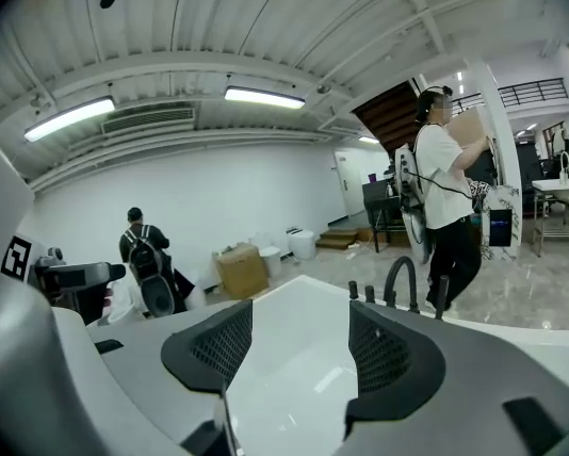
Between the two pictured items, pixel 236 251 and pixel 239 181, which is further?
pixel 239 181

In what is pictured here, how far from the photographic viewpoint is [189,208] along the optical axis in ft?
8.285

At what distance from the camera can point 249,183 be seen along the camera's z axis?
10.153ft

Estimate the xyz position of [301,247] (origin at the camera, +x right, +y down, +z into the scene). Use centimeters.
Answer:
(32.2, 38.8, 312.1)

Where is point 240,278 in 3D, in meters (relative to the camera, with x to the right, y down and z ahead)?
(-0.602, 0.686, 2.109)

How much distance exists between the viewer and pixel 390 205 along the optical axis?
2.024 metres

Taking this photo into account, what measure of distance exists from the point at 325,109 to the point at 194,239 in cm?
358.9

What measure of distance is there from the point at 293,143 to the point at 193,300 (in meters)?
3.773

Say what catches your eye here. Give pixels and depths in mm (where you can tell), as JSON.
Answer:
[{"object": "backpack", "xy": [144, 263]}, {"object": "spout", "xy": [392, 274], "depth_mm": 395}, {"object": "thin stick", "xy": [442, 297]}]

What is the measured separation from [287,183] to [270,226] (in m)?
1.052

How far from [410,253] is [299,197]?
2541mm

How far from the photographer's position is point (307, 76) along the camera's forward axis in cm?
171.6

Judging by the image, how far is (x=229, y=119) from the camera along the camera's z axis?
8.465ft

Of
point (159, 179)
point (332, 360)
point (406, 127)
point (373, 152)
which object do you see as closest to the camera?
point (332, 360)

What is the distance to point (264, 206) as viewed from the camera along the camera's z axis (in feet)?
10.679

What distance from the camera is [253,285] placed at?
7.251 ft

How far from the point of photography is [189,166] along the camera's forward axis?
2.518 metres

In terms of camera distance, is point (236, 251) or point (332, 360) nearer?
point (332, 360)
